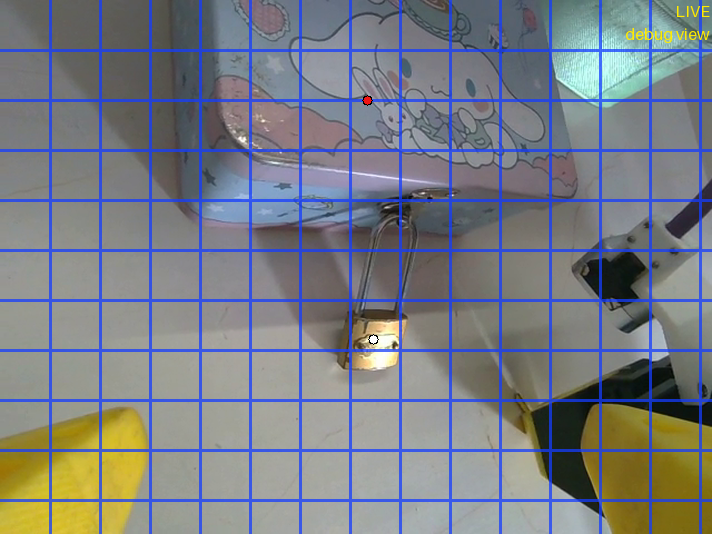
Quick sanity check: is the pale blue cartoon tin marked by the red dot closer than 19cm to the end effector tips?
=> Yep.
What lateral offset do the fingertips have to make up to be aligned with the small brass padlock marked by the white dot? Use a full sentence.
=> The lateral offset of the small brass padlock marked by the white dot from the gripper fingertips is 0.5cm right.
